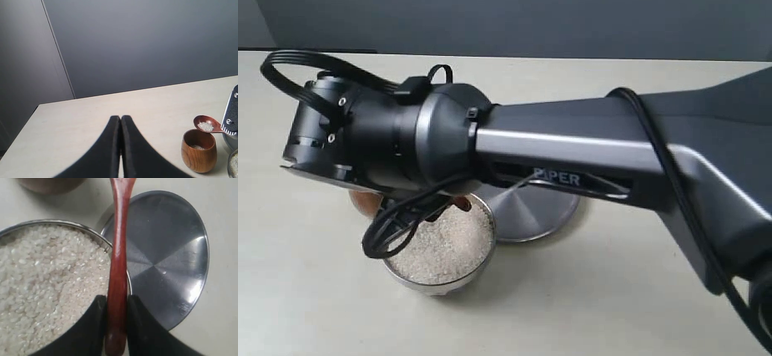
Q1. Relative to the gripper's current aim, how far over and up or down is the dark-brown wooden cup at (198, 150)?
a) left: 16.2 cm, down: 19.6 cm
b) right: 16.2 cm, down: 19.6 cm
c) right: 16.2 cm, up: 19.6 cm
d) left: 16.2 cm, up: 19.6 cm
A1. b) right: 16.2 cm, down: 19.6 cm

Q2. Along the approach vector, what's the offset from the TCP to the dark-brown wooden cup at (198, 150)?
a) 20.5 cm
b) 53.3 cm
c) 33.1 cm
A2. a) 20.5 cm

